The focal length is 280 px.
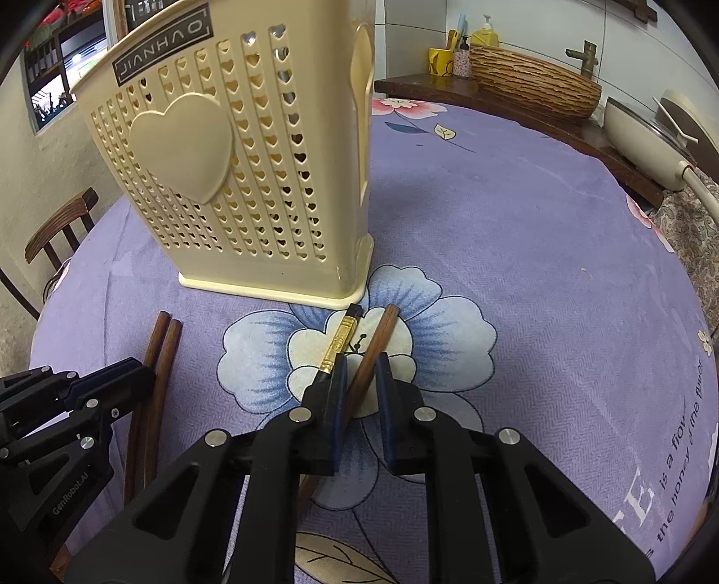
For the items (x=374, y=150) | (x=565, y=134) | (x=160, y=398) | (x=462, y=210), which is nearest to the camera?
(x=160, y=398)

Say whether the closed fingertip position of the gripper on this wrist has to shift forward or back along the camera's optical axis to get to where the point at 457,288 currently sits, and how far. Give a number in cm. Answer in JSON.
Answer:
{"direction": "forward", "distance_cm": 2.5}

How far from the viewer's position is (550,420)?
100mm

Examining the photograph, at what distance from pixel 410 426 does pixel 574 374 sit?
0.11 m

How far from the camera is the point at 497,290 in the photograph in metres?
0.15

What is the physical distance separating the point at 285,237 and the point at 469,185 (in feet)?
0.60

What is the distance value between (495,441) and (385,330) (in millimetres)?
83

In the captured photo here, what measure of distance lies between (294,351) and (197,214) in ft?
0.28

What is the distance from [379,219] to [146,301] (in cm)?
18.4

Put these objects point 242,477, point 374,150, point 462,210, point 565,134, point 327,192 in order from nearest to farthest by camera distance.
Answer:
point 242,477 < point 327,192 < point 462,210 < point 374,150 < point 565,134

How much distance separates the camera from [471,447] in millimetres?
64

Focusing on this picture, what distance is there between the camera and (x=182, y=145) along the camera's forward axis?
0.255 ft

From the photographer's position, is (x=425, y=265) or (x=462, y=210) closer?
(x=425, y=265)

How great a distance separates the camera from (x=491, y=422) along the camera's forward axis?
0.11 meters

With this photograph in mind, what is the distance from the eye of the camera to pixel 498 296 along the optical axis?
149 millimetres

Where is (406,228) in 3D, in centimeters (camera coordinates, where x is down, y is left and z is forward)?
(-4.3, -3.3, 18.8)

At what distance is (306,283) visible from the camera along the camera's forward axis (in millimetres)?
142

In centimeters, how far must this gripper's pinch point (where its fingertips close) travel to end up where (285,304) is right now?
5.7

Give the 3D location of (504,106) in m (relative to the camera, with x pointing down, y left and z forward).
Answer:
(-0.411, -0.327, 0.455)

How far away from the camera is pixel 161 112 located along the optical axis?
65 mm

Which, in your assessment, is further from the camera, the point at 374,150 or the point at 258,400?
the point at 374,150

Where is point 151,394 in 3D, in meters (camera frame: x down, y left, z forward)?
(0.059, 0.117, 0.115)

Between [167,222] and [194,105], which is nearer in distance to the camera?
[194,105]

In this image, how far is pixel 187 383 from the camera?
4.89 inches

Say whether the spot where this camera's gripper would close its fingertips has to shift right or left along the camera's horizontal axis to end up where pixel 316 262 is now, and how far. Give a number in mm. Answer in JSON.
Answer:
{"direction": "left", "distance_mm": 21}

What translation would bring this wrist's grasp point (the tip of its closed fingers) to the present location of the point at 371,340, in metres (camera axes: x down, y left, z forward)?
(-0.011, -0.005, 0.007)

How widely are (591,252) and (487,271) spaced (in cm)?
11.0
